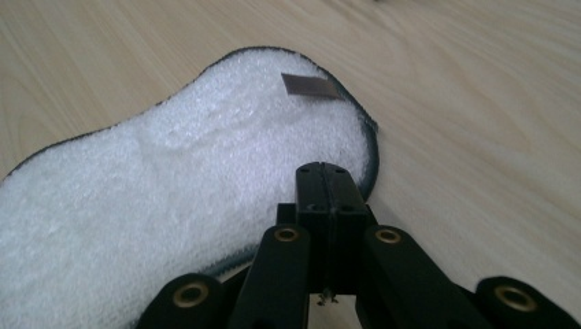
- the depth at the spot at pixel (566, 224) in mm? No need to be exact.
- approx. 113 mm
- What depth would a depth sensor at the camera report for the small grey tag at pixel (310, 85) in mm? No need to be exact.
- approx. 146 mm
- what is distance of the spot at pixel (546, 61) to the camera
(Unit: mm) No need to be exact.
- approx. 142 mm
